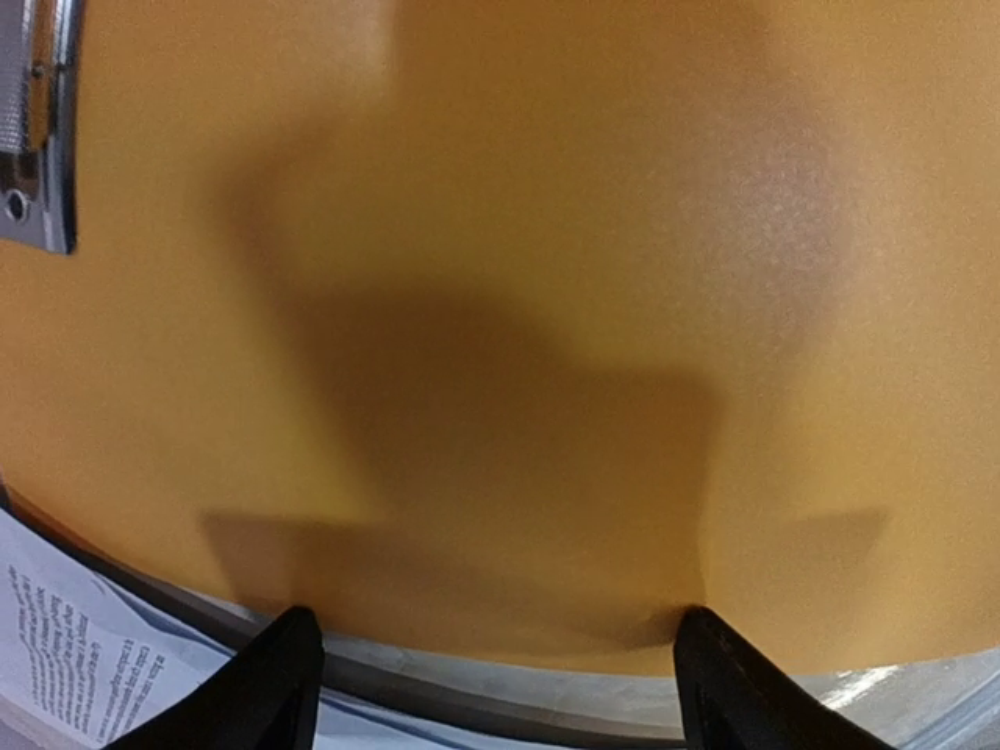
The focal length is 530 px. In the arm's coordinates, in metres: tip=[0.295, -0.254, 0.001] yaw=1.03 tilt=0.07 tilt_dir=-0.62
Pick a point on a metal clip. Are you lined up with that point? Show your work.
Metal clip: pixel (50, 211)
Spot straight below the gripper: (497, 636)
Offset right in the picture: about -0.062 m
Offset up in the picture: about 0.084 m
Picture right, in the arm's axes = (cos(yaw), sin(yaw)) = (cos(1.03), sin(1.03)) = (0.515, 0.857)
Picture up, in the arm's axes = (-sin(yaw), cos(yaw)) = (-0.857, 0.515)
Move = offset right * picture right + offset up * picture up = -0.062 * (0.515, 0.857) + 0.084 * (-0.857, 0.515) = (-0.104, -0.010) m
Target = tip + move = (0.295, -0.254) + (-0.104, -0.010) = (0.191, -0.264) m
Distance to move = sqrt((-0.104)^2 + (-0.010)^2) = 0.104 m
Lined up (within 0.02 m)? 0.104 >= 0.02, so no
